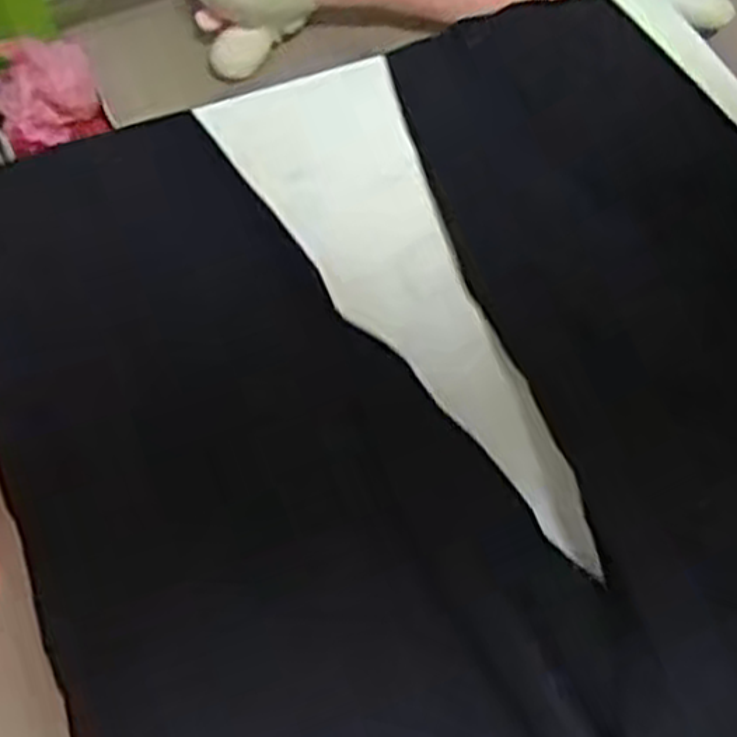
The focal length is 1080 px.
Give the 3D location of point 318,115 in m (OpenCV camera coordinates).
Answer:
(-0.033, -0.170, 0.715)

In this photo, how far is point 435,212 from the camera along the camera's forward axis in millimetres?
672

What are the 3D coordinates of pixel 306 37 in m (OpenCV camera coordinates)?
(-0.086, -0.460, 1.470)

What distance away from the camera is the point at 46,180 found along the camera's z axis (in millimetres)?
714

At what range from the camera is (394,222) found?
2.203 ft

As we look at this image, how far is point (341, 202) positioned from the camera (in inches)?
26.87

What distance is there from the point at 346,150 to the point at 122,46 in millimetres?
862

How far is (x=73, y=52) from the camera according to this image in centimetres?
123.8

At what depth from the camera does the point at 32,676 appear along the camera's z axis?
42.84 inches

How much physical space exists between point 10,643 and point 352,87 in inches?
26.13

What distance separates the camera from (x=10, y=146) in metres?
1.25

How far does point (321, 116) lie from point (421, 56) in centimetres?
9.5

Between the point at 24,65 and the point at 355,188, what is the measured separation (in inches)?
27.32

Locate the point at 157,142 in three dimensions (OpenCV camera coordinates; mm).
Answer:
(-141, -153, 726)

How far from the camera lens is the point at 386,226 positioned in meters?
0.67

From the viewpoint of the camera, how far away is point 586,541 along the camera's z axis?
0.54 meters
